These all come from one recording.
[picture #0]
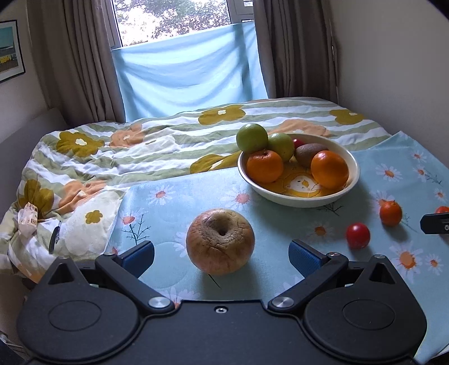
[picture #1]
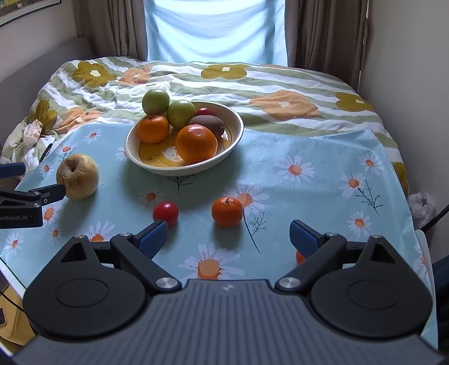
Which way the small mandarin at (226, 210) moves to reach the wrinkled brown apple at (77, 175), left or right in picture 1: left.
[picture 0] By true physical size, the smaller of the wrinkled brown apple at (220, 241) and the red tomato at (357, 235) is the red tomato.
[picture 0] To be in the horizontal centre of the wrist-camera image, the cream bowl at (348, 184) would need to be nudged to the left.
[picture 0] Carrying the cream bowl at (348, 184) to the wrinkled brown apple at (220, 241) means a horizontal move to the left in the frame.
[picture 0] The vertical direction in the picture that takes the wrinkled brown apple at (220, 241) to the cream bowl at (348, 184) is up.
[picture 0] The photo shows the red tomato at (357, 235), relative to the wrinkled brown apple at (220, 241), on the right.
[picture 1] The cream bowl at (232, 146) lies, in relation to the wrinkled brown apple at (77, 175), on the right side of it in the image.
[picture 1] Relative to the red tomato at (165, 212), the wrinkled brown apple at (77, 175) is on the left in the image.
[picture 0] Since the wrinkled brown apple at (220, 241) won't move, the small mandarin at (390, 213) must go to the left in the image to meet it.
